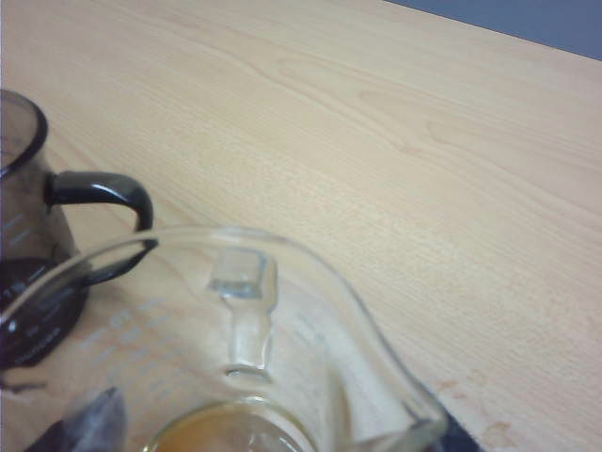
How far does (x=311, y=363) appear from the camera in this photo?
13.0 cm

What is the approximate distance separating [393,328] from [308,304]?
0.097 ft

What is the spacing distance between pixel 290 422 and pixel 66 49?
28.3cm

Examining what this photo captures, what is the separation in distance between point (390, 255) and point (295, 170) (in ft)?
0.213

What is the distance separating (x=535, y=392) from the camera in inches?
5.10

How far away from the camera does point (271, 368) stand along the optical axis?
0.416ft

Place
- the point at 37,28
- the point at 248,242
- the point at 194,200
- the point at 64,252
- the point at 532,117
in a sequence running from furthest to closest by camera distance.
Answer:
the point at 37,28 → the point at 532,117 → the point at 194,200 → the point at 248,242 → the point at 64,252

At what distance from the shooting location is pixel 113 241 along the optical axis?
0.154 metres

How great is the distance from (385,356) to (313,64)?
0.224m

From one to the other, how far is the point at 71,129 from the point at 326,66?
167 mm

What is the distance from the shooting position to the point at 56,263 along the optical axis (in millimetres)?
119

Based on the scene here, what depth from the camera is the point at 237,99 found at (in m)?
0.251

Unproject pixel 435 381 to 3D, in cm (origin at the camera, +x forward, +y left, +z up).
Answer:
(12.9, -3.9, -4.7)

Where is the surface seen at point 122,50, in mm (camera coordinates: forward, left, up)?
(288, 123, 117)

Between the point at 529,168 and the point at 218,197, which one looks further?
the point at 529,168

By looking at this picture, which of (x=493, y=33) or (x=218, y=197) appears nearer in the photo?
(x=218, y=197)

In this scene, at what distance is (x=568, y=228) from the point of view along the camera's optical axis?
187mm

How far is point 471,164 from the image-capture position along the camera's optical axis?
0.219 metres

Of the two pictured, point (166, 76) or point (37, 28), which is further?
point (37, 28)

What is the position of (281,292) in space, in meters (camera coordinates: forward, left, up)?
(0.147, 0.008, -0.023)

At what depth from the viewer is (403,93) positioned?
0.274 metres

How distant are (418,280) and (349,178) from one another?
0.064 m

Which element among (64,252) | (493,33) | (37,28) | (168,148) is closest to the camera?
(64,252)
